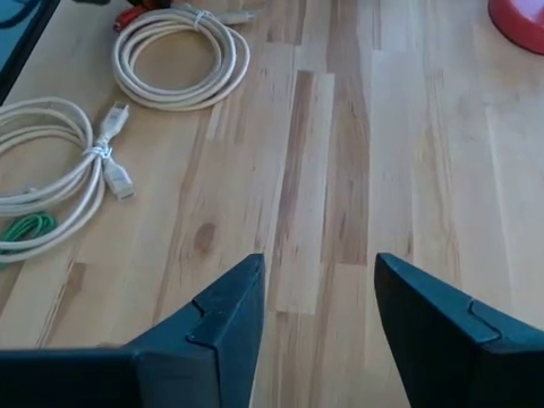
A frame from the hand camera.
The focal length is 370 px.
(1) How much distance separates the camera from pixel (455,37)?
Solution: About 46.8 cm
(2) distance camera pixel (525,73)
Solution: About 44.2 cm
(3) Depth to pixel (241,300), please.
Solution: About 7.4 cm
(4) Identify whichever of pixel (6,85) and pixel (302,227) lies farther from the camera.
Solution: Pixel (6,85)
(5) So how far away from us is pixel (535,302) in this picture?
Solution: About 32.3 cm
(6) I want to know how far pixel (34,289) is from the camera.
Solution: About 33.3 cm
